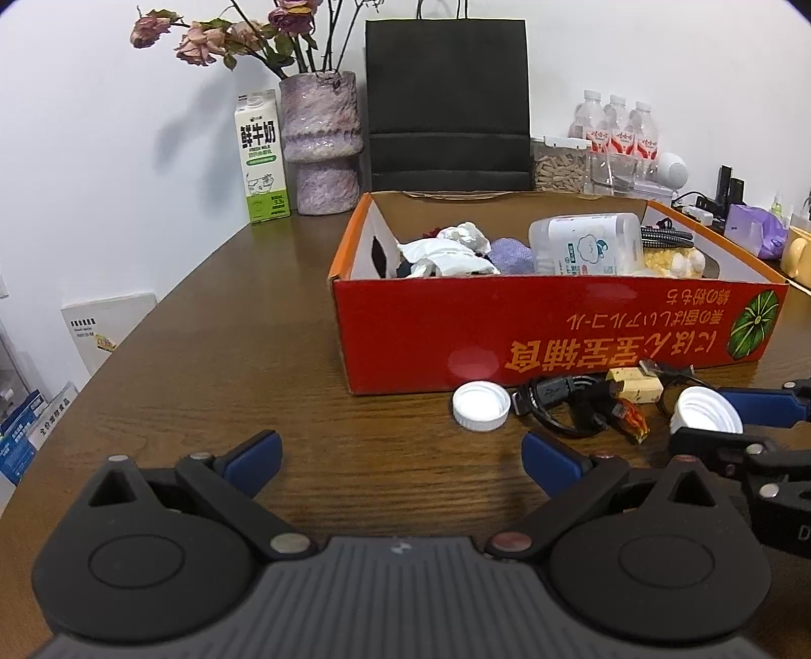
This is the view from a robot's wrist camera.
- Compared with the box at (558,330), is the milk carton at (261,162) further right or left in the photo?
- Left.
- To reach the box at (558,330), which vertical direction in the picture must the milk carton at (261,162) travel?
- Down.
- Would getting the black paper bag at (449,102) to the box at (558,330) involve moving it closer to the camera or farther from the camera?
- Closer.
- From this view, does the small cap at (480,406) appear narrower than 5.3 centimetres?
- Yes.
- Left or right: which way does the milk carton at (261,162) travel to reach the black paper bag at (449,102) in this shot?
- Right.
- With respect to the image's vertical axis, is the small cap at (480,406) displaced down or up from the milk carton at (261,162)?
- Down.
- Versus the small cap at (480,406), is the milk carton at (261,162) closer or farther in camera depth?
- Farther.
